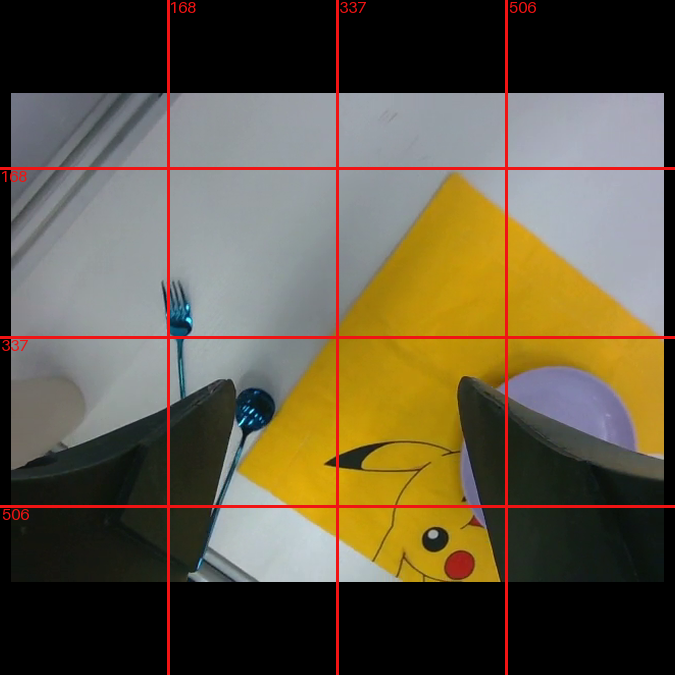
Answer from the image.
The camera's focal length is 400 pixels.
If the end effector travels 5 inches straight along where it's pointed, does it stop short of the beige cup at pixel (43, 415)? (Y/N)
N
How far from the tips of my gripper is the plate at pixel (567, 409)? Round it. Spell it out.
fifteen inches
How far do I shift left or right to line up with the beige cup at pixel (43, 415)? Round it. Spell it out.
ten inches to the left
